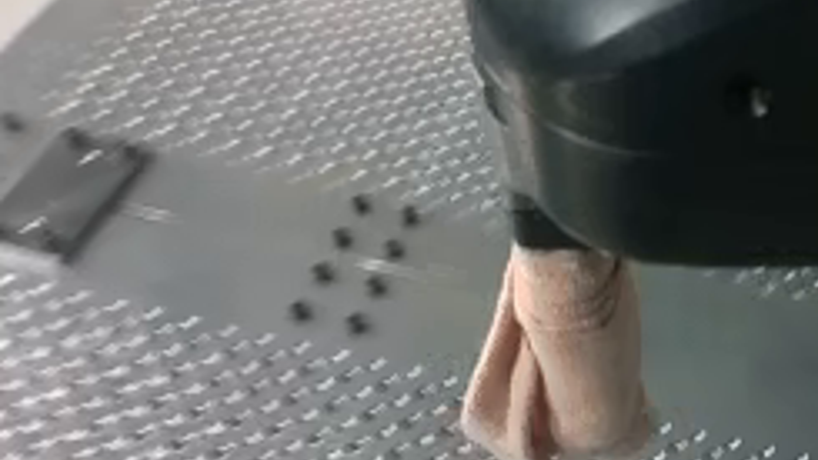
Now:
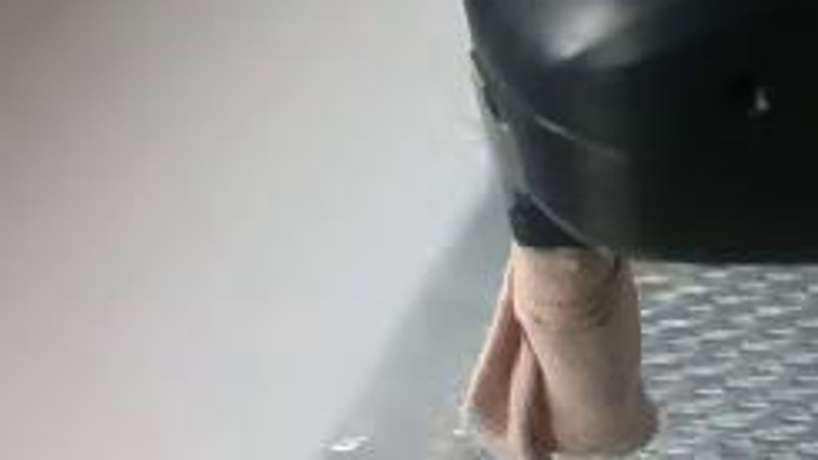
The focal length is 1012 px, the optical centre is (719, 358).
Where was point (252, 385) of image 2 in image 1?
out of view
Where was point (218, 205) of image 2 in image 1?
out of view
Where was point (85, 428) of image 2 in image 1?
out of view
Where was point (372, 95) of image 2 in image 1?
out of view
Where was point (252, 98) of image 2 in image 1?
out of view
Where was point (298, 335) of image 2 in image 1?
out of view
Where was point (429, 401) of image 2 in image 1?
out of view
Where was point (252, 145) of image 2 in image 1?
out of view
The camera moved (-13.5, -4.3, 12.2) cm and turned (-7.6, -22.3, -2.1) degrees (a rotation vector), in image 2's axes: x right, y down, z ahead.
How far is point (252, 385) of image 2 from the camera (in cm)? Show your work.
Match in image 1: out of view, so can't triangulate
Depth by eye ~ 47.6 cm
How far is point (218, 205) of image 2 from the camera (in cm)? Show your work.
Match in image 1: out of view, so can't triangulate
Depth by eye ~ 54.1 cm
